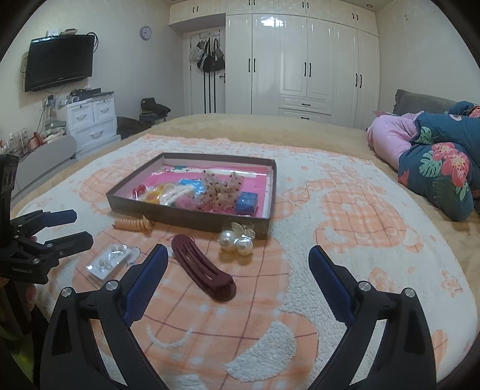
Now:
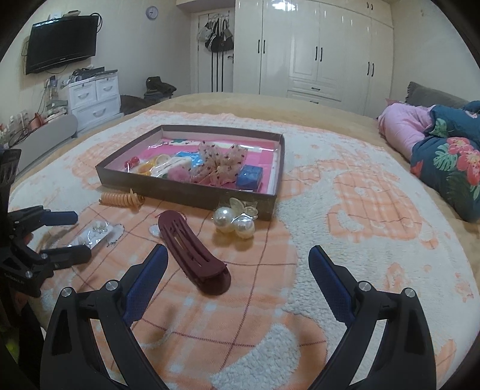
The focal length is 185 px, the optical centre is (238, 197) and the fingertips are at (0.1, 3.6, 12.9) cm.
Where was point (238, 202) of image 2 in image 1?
[238, 225]
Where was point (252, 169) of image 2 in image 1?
[248, 195]
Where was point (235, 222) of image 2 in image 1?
[237, 242]
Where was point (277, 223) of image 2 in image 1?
[271, 241]
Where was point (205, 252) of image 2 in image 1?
[213, 267]
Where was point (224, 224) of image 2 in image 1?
[228, 244]
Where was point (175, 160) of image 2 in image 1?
[179, 188]
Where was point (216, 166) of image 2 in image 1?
[217, 193]
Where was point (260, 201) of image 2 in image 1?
[256, 224]
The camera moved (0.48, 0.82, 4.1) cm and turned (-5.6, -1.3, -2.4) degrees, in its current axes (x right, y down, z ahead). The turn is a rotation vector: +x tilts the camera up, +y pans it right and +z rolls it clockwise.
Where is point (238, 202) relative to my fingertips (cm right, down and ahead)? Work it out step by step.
Match in image 1: (238, 225)
Lens distortion: small
Corrected for the turn = (238, 225) rotated by (5.6, 1.3, 2.4) degrees = (241, 207)
Shift in y = 207 − 202 = 5 px, too small to triangulate
Estimated depth ≈ 19.0 cm
Right of the camera = (x − centre x) × depth ÷ focal length = (238 − 238) × 19.0 ÷ 185 = 0.0 cm
Down from the camera = (y − centre y) × depth ÷ focal length = (202 − 197) × 19.0 ÷ 185 = 0.5 cm
From the fingertips = (right, down, depth) − fingertips = (0.0, 0.5, 19.0) − (0.1, 3.6, 12.9) = (-0.1, -3.1, 6.1) cm
Between the fingers? no
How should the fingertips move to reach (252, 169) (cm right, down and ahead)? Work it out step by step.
Match in image 1: (248, 195)
Lens distortion: small
Corrected for the turn = (248, 195) rotated by (5.6, 1.3, 2.4) degrees = (253, 177)
Shift in y = 177 − 169 = 8 px, too small to triangulate
Estimated depth ≈ 26.3 cm
Right of the camera = (x − centre x) × depth ÷ focal length = (252 − 238) × 26.3 ÷ 185 = 2.0 cm
Down from the camera = (y − centre y) × depth ÷ focal length = (169 − 197) × 26.3 ÷ 185 = -4.0 cm
From the fingertips = (right, down, depth) − fingertips = (2.0, -4.0, 26.3) − (0.1, 3.6, 12.9) = (1.9, -7.6, 13.4) cm
Between the fingers? no
